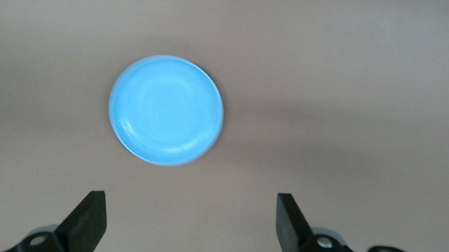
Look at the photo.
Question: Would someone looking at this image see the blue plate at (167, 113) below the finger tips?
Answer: No.

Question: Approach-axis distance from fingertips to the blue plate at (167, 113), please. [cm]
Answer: Roughly 36.5 cm ahead of the tips.

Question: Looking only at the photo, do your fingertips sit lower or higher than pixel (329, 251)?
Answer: In the photo, the fingertips appear higher than pixel (329, 251).

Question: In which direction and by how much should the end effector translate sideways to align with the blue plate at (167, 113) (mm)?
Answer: For the blue plate at (167, 113): 69 mm left.

